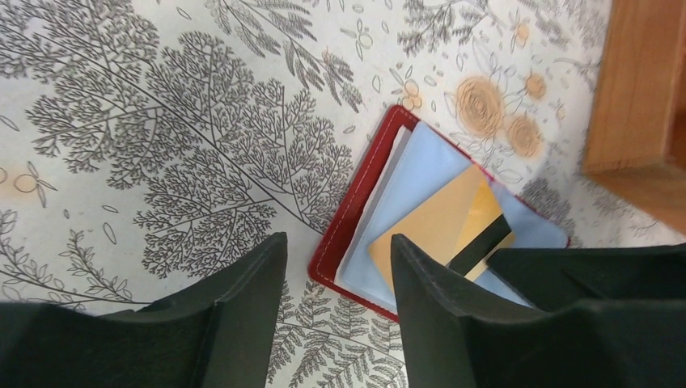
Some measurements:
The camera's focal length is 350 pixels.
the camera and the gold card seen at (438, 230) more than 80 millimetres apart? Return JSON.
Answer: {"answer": true}
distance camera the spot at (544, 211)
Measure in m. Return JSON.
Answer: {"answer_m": 0.236}
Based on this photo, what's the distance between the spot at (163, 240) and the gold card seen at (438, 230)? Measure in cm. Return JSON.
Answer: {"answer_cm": 13.2}
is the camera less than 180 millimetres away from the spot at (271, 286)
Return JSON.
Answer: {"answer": true}
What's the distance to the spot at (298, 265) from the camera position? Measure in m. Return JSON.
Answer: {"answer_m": 0.167}
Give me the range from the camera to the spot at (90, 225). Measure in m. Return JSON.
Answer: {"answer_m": 0.136}
